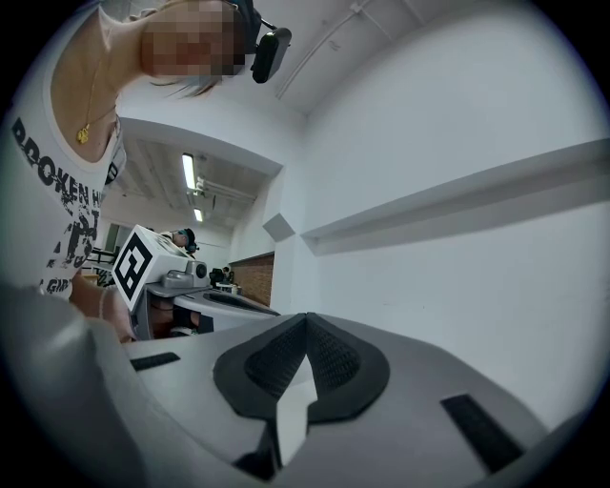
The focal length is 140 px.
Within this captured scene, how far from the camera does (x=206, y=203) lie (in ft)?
13.22

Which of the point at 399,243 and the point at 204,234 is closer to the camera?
the point at 399,243

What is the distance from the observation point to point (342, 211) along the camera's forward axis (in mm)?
833

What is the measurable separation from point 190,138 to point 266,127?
0.81 m

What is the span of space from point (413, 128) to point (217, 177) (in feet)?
13.03

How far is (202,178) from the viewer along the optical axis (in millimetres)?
2742

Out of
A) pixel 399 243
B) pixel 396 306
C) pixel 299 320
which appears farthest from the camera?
pixel 399 243

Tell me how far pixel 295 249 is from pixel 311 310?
514 mm

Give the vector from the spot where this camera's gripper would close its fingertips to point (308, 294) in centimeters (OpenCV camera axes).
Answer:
(2.3, 38.0, 101.4)

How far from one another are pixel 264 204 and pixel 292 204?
5.540 feet

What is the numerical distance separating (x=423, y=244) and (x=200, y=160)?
3644 millimetres

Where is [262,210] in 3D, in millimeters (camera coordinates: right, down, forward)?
(-858, -614, 2716)

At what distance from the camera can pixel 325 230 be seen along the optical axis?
41.14 inches

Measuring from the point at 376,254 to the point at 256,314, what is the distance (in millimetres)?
780

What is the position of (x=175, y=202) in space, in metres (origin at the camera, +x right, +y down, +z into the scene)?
(-4.882, -1.458, 4.185)

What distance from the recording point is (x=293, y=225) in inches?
46.58

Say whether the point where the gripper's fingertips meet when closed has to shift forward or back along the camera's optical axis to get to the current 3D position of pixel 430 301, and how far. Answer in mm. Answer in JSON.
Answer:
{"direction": "forward", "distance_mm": 375}

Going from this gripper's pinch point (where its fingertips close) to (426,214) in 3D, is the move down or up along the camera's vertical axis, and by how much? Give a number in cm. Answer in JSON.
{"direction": "up", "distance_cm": 18.1}

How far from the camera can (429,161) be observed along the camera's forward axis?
1.472ft

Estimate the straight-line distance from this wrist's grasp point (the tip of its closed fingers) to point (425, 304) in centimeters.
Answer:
69.6

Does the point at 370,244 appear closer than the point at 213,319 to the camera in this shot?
No

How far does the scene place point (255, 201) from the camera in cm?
343.7

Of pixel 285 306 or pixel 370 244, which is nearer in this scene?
pixel 370 244

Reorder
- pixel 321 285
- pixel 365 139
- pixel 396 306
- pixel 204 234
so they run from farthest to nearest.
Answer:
pixel 204 234, pixel 321 285, pixel 365 139, pixel 396 306

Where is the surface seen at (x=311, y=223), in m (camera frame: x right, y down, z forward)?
(0.037, -0.137, 1.086)

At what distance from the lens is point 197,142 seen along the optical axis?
3.326 ft

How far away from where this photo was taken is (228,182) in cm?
336.7
